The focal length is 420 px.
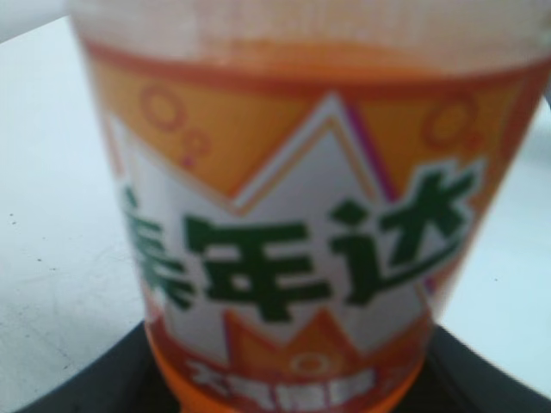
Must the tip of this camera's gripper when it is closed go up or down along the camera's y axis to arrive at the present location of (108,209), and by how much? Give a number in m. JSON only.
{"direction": "up", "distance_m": 0.024}

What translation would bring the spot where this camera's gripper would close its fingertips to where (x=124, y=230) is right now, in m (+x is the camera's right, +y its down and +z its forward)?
(-0.094, -0.012, 0.138)

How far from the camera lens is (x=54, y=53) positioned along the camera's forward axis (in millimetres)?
458

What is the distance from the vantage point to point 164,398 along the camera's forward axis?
0.089m

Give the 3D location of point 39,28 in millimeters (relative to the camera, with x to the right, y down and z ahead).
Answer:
(-283, -196, 512)

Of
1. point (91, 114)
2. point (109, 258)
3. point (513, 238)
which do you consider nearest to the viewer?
point (109, 258)

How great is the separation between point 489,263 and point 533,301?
0.030 metres

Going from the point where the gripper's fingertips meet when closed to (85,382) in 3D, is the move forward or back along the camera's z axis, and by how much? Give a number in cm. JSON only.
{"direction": "back", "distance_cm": 4.5}

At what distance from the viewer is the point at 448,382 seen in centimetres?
7.4

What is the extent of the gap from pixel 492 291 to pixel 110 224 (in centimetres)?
22.5

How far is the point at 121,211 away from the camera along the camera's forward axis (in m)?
0.269

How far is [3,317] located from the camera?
20.9 centimetres

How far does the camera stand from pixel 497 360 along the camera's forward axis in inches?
8.01

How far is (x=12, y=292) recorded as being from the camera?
22.1cm

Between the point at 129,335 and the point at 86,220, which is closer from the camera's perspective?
the point at 129,335

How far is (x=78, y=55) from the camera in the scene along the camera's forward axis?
0.455 metres

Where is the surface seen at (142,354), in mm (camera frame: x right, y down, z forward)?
(-26, 32, 84)

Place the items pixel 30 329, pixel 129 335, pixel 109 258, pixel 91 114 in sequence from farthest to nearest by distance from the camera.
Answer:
pixel 91 114 > pixel 109 258 > pixel 30 329 > pixel 129 335

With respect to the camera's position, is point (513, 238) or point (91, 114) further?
point (91, 114)

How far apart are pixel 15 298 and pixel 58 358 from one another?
4.7 centimetres

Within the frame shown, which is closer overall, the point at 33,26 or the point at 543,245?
the point at 543,245

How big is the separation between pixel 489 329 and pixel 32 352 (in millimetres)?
220

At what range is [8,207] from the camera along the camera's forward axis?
0.886ft

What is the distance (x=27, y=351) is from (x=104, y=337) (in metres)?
0.033

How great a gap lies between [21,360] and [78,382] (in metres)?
0.148

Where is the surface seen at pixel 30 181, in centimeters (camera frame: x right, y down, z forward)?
(-16.7, -0.8, 29.1)

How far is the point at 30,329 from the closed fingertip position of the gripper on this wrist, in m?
0.150
